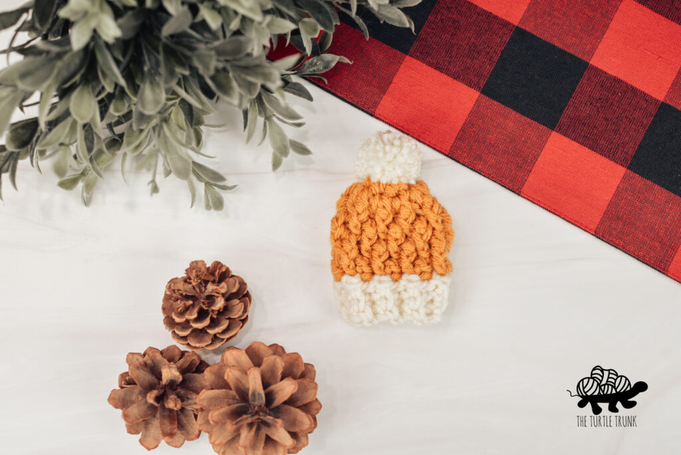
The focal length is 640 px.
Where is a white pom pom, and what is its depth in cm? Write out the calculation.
Location: (390, 159)
Edges: (357, 158), (420, 159)
Span in pixels = √((420 − 357)² + (159 − 158)²) = 63 px
Real span ≈ 3.2 cm
Depth = focal length × real span ÷ span in pixels = 640 × 3.2 ÷ 63 = 32.5 cm
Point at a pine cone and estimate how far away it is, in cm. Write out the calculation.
Location: (161, 395)
Edges: (153, 448), (166, 347)
Span in pixels = √((166 − 153)² + (448 − 347)²) = 102 px
Real span ≈ 4.9 cm
Depth = focal length × real span ÷ span in pixels = 640 × 4.9 ÷ 102 = 30.7 cm
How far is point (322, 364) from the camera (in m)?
0.344
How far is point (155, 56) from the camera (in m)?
0.241
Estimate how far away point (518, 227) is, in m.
0.352
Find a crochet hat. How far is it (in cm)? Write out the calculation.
Location: (391, 239)
Edges: (387, 132), (394, 322)
Span in pixels = √((394 − 387)² + (322 − 132)²) = 190 px
Real span ≈ 9.7 cm
Depth = focal length × real span ÷ span in pixels = 640 × 9.7 ÷ 190 = 32.7 cm
